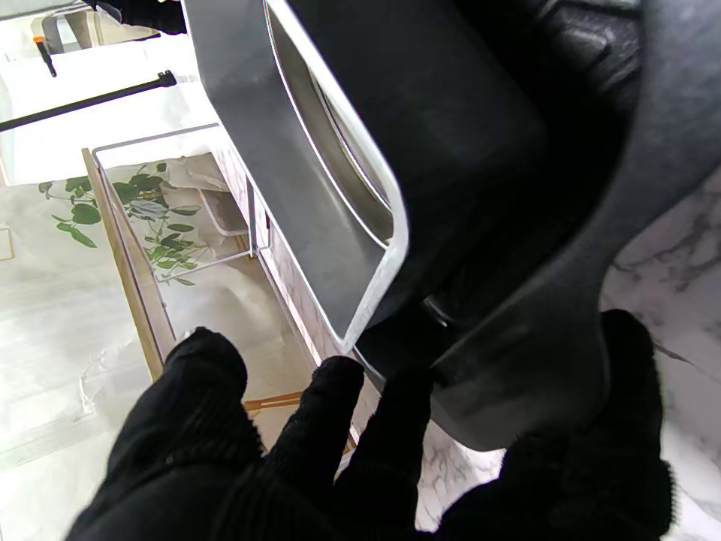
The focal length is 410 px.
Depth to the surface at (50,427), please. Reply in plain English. Seen from the camera, the surface at (50,427) lies at a depth of 66.0 cm.
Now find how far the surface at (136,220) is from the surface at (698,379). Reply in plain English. The 3D distance between the surface at (698,379) and the surface at (136,220) comes to 105.6 cm.
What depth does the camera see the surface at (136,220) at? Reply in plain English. The distance between the lens and the surface at (136,220) is 96.0 cm.
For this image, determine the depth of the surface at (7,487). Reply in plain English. The surface at (7,487) is at a depth of 60.4 cm.
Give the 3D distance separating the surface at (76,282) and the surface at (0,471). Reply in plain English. A straight line from the surface at (76,282) to the surface at (0,471) would be 36.5 cm long.
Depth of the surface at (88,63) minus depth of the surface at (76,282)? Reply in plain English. The additional distance from the camera to the surface at (88,63), beyond the surface at (76,282), is 49.6 cm.
